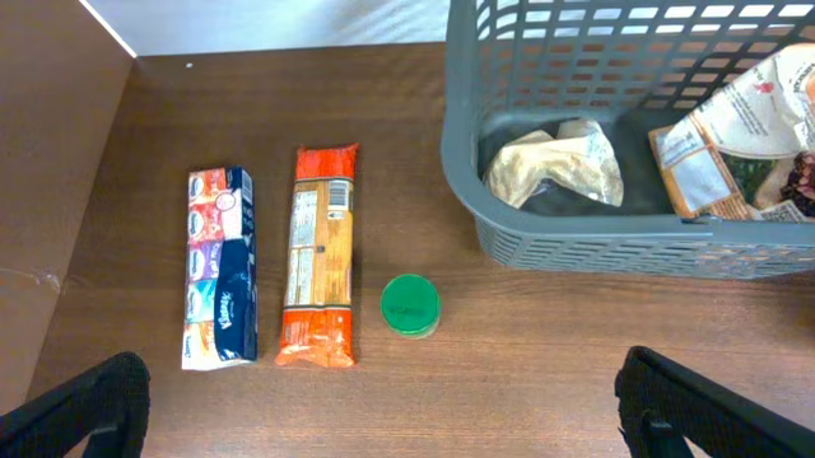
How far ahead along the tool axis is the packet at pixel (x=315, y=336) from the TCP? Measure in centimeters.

It's 32.7 cm.

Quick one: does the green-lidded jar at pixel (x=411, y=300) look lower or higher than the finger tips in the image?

In the image, the green-lidded jar at pixel (x=411, y=300) appears higher than the finger tips.

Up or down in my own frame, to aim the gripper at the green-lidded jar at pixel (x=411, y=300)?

It's down in the gripper's frame.

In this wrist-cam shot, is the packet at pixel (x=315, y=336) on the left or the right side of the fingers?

Left, no doubt.

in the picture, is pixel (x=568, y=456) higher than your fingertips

No.

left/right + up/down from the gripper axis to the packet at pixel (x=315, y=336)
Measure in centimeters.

You'd move 11.4 cm to the left and 26.8 cm down.

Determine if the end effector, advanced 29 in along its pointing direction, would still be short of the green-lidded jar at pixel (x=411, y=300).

No

